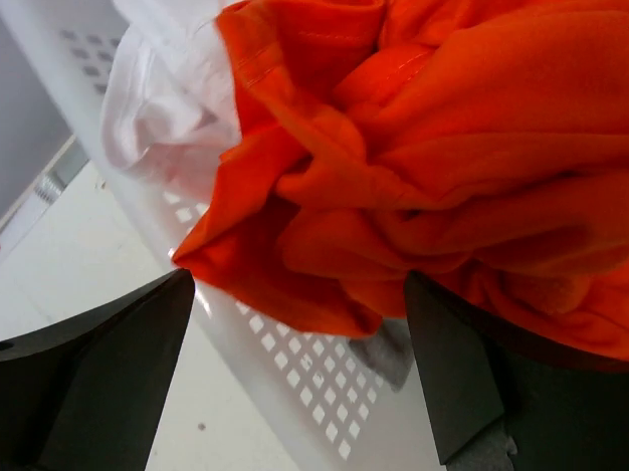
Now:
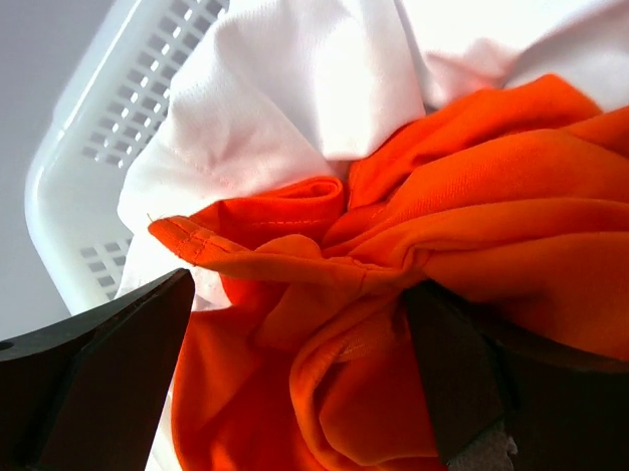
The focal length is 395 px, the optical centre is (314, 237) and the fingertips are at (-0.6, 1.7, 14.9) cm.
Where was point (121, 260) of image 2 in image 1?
[106, 57]
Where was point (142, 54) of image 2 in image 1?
out of view
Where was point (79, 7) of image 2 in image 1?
out of view
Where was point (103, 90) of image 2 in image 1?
out of view
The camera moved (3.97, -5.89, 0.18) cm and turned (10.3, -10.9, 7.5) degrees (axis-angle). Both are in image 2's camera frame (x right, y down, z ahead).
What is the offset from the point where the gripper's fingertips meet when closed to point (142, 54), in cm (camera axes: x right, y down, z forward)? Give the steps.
Same point in image 1: out of view, so can't triangulate
Depth ≈ 19.0 cm
Right of the camera ≈ -8.4 cm
Down from the camera ≈ -8.9 cm
Offset = (right, down, depth) − fingertips = (-8.4, -8.9, 19.0) − (-0.6, 1.7, 14.9) = (-7.8, -10.6, 4.1) cm
Would closing now pinch that exact spot? no
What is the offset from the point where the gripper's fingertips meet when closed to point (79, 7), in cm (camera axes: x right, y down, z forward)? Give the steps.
Same point in image 1: out of view, so can't triangulate
Depth ≈ 17.3 cm
Right of the camera ≈ -10.5 cm
Down from the camera ≈ -10.2 cm
Offset = (right, down, depth) − fingertips = (-10.5, -10.2, 17.3) − (-0.6, 1.7, 14.9) = (-9.9, -11.9, 2.4) cm
Would closing now pinch that exact spot? no
